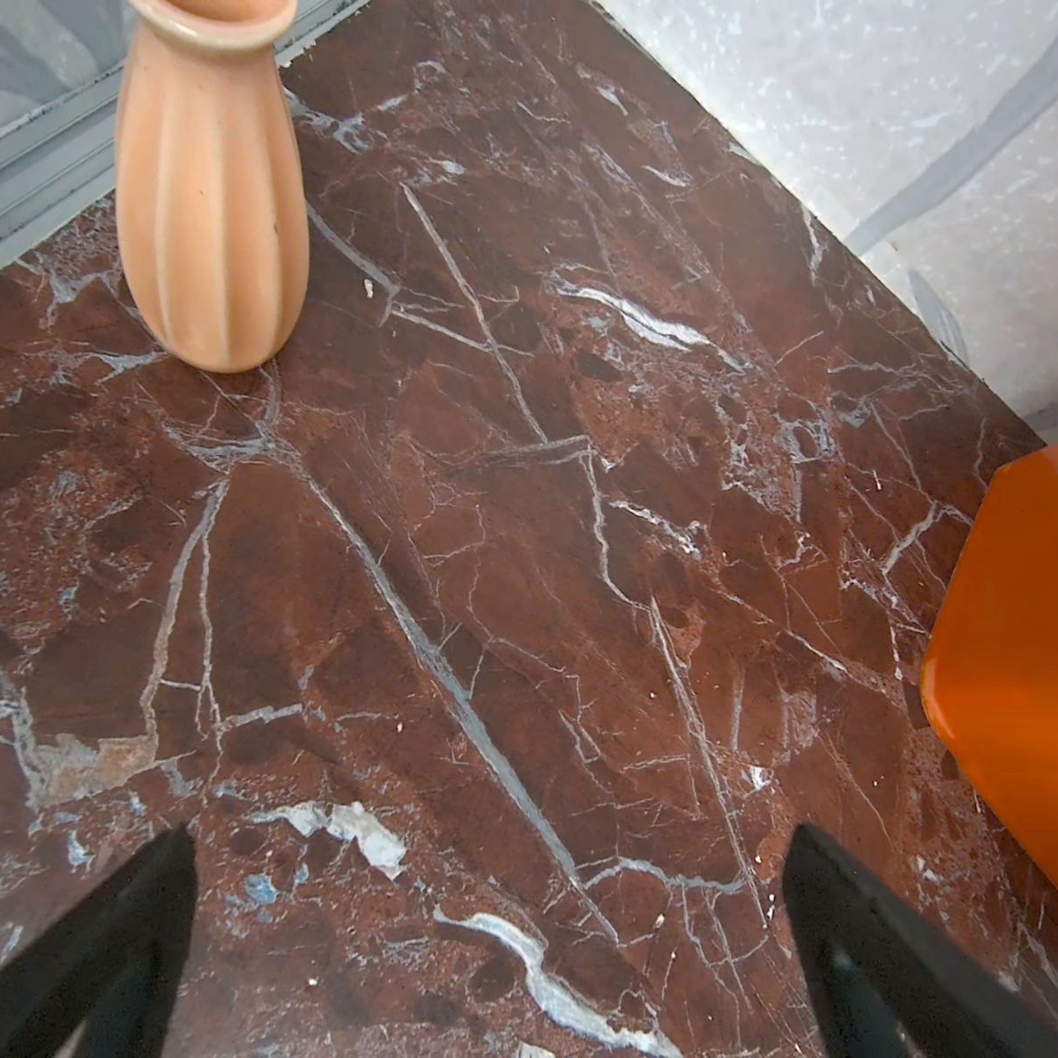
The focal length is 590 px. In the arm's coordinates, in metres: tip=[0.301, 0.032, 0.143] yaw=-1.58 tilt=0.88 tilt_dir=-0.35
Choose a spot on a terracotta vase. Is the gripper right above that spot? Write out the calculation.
Terracotta vase: at (212, 222)
Spot straight below the gripper: (338, 807)
Offset right in the image: about -0.061 m
Offset up in the image: about 0.146 m
Image right, in the arm's axes = (cos(yaw), sin(yaw)) = (cos(-1.58), sin(-1.58)) = (-0.009, -1.000)
Image up, in the arm's axes = (-sin(yaw), cos(yaw)) = (1.000, -0.009)
Move = offset right * image right + offset up * image up = -0.061 * (-0.009, -1.000) + 0.146 * (1.000, -0.009) = (0.147, 0.060) m
Goal = tip + move = (0.301, 0.032) + (0.147, 0.060) = (0.448, 0.092) m
Distance to move = sqrt(0.147^2 + 0.060^2) = 0.159 m
Lined up (within 0.02 m)? 0.159 >= 0.02, so no
